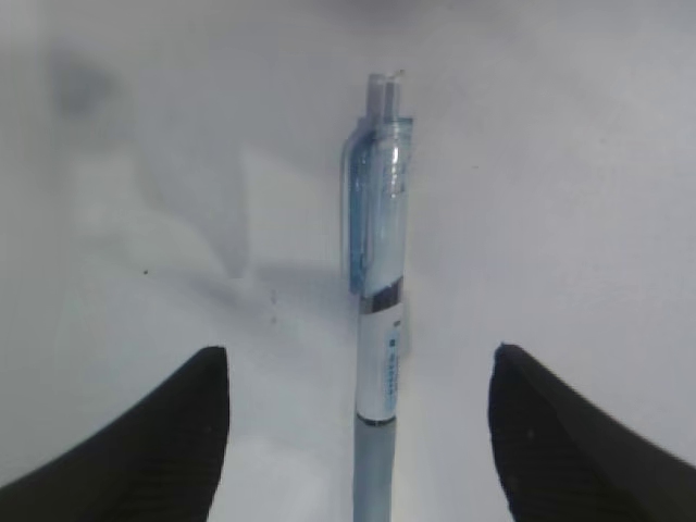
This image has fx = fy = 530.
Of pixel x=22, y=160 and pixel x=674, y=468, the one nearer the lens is pixel x=674, y=468.
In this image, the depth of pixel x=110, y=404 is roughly 160 millimeters.
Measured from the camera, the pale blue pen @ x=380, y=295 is 143 millimeters away.
